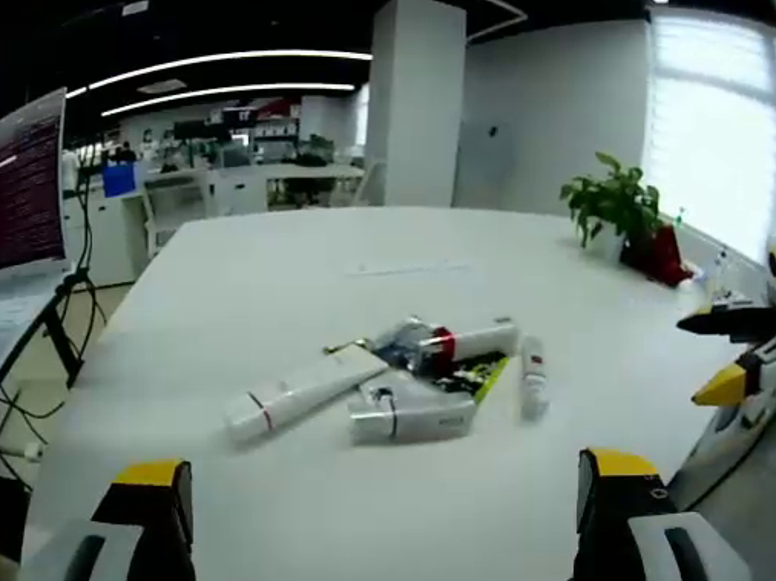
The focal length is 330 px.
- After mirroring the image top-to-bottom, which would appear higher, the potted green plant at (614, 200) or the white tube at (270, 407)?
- The white tube.
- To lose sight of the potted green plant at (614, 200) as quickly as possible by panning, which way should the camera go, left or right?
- Left.
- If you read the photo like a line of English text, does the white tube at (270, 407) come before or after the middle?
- Before.
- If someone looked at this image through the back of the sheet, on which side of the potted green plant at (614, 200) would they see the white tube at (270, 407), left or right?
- Right.
